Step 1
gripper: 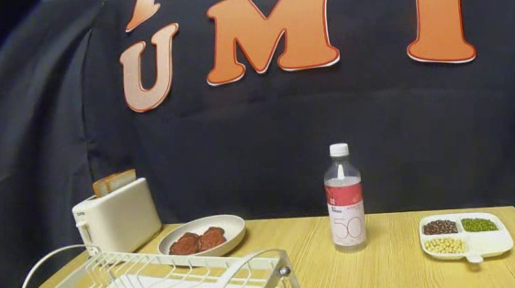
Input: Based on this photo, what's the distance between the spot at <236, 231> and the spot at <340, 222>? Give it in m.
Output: 0.242 m.
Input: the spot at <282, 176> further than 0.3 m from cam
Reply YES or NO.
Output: YES.
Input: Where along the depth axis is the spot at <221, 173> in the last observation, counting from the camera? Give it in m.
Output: 0.812 m.
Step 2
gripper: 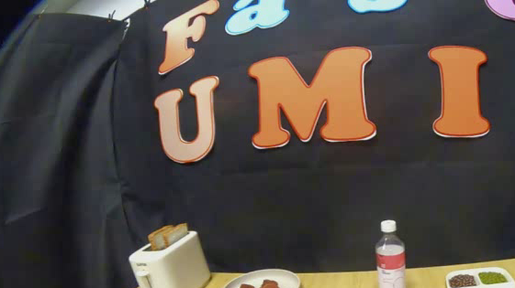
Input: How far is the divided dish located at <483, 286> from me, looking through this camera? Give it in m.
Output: 0.389 m.
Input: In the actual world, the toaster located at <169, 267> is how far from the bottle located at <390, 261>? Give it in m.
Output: 0.491 m.
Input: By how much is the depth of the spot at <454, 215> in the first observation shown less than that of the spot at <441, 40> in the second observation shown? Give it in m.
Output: 0.233 m.
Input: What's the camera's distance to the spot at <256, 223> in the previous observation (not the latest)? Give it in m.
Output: 0.648 m.
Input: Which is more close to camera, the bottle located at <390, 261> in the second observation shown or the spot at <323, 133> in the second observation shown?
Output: The bottle located at <390, 261> in the second observation shown.
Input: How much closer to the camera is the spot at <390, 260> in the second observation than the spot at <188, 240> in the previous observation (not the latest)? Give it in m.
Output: 0.123 m.
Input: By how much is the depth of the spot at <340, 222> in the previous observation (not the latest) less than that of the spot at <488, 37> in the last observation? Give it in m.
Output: 0.177 m.
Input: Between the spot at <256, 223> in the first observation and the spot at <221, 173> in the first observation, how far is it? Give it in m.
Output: 0.219 m.
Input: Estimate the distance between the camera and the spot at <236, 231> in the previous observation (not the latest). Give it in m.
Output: 0.587 m.
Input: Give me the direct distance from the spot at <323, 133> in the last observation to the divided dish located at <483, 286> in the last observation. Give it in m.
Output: 0.578 m.
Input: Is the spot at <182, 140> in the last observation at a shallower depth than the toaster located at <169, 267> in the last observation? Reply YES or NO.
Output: NO.
